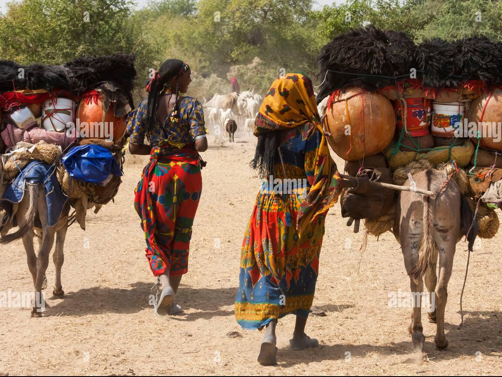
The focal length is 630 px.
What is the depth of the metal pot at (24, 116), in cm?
624.2
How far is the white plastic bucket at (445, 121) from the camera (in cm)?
503.1
